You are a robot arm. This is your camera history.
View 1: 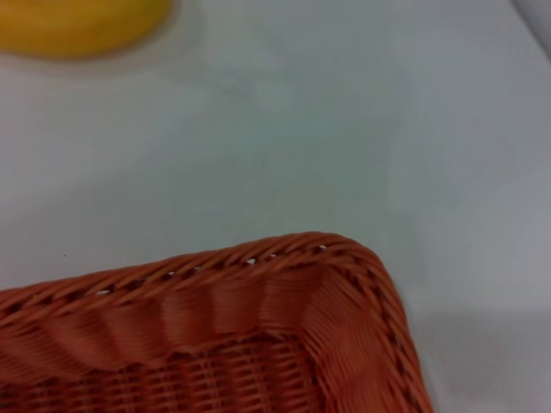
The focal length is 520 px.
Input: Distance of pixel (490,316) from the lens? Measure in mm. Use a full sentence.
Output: From the viewpoint of this photo, pixel (490,316) is 354mm away.
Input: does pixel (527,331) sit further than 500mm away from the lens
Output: No.
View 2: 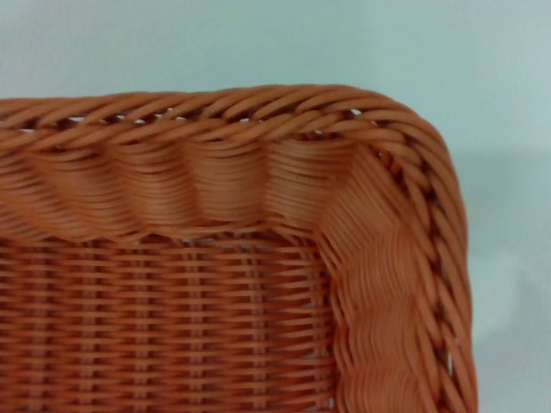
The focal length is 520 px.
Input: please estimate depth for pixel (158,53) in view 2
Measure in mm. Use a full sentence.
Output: Along the camera's viewing axis, pixel (158,53) in view 2 is 285mm out.
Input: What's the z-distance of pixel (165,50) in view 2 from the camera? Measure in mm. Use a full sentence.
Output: Looking through the camera, pixel (165,50) in view 2 is about 285mm away.
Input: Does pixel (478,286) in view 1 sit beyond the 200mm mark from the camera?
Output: Yes.
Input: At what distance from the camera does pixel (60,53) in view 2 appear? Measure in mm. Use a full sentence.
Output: The distance from the camera to pixel (60,53) in view 2 is 281mm.
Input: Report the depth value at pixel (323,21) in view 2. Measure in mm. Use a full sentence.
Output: The camera is separated from pixel (323,21) in view 2 by 293mm.
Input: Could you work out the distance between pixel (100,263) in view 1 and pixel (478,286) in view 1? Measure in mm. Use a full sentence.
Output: A string stretched from pixel (100,263) in view 1 to pixel (478,286) in view 1 would measure 254mm.
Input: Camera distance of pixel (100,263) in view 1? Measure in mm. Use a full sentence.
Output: Pixel (100,263) in view 1 sits 343mm from the camera.
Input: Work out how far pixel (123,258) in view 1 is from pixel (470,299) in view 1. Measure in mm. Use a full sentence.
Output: Going straight from pixel (123,258) in view 1 to pixel (470,299) in view 1 covers 234mm.
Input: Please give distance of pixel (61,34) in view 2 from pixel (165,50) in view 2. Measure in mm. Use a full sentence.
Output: Pixel (165,50) in view 2 lies at a distance from pixel (61,34) in view 2 of about 56mm.
